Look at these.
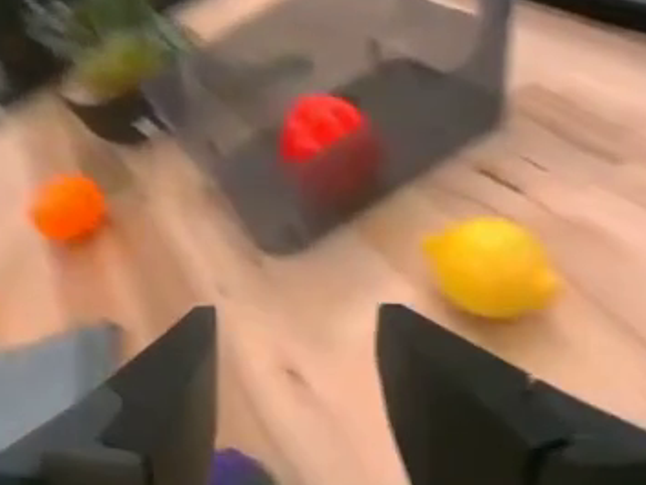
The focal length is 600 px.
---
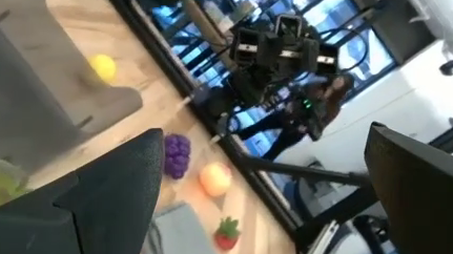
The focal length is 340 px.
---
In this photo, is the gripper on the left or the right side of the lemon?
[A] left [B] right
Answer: [B]
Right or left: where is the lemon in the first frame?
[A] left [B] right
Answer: [B]
